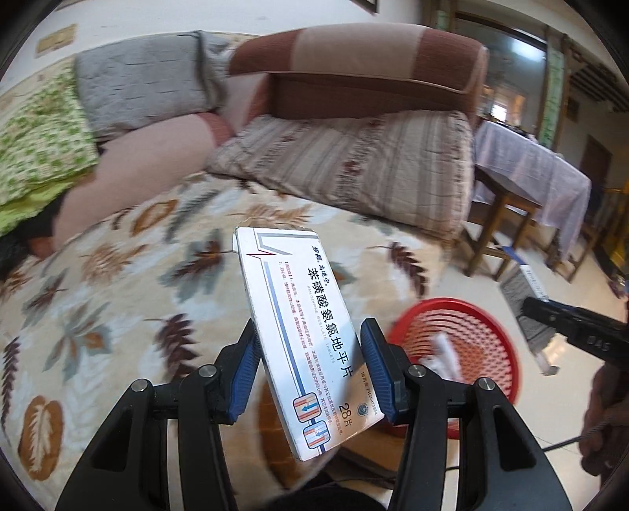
* **extra depth of point (320, 159) over point (262, 419):** 391 mm.
* **point (194, 138) range from camera:** 658 mm.
* **depth reading for point (291, 438):** 80 mm.
